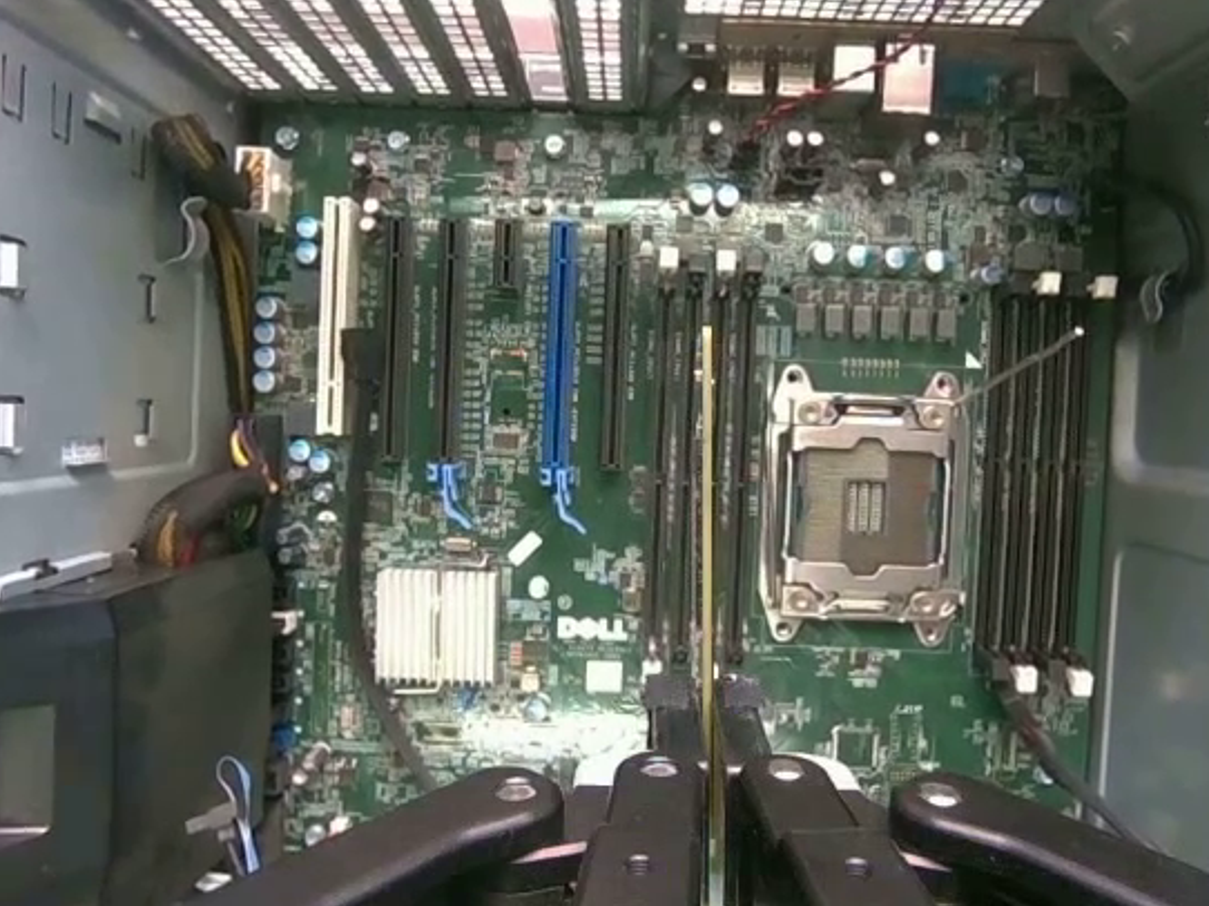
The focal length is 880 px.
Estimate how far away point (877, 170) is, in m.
0.329
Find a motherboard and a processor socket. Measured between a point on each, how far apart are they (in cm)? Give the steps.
Motherboard: pixel (683, 326), depth: about 32.9 cm
Processor socket: pixel (862, 494), depth: about 33.0 cm
Difference across the image: about 9.2 cm
Depth difference = 33.0 - 32.9 = 0.1 cm
Distance = sqrt(difference across the image^2 + depth difference^2) = sqrt(9.2^2 + 0.1^2) = 9.2 cm
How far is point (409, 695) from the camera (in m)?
0.335
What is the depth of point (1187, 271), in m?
0.293
